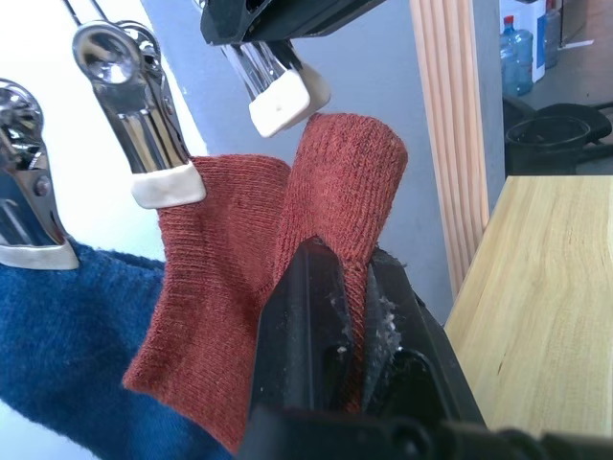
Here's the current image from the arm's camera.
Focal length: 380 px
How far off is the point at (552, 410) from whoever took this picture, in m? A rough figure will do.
0.22 meters.
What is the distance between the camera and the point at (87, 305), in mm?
114 millimeters.
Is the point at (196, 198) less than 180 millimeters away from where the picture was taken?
Yep.
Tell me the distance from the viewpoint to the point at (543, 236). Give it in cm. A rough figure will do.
32 centimeters.
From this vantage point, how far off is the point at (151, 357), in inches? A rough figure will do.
4 inches.
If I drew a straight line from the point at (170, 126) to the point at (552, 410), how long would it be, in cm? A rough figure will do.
26 centimeters.
